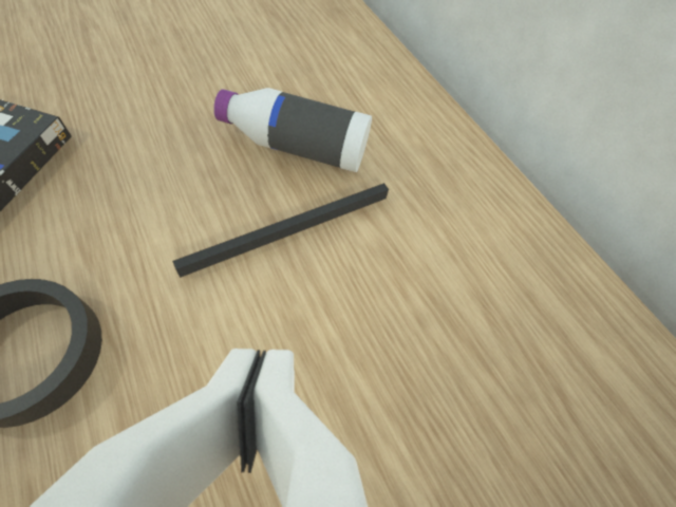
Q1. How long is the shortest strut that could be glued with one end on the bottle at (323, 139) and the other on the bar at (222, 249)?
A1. Approx. 22 mm.

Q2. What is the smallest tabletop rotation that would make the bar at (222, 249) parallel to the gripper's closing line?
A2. Approx. 29°.

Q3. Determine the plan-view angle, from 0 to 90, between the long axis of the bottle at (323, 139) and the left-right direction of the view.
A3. Approx. 16°.

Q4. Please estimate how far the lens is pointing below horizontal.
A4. Approx. 59°.

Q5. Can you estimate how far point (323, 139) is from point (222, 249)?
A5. Approx. 132 mm.

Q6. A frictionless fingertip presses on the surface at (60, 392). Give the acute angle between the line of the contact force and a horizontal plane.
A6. Approx. 1°.

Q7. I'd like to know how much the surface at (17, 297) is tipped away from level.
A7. Approx. 89°.

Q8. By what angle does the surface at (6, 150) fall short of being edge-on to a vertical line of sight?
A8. Approx. 90°.

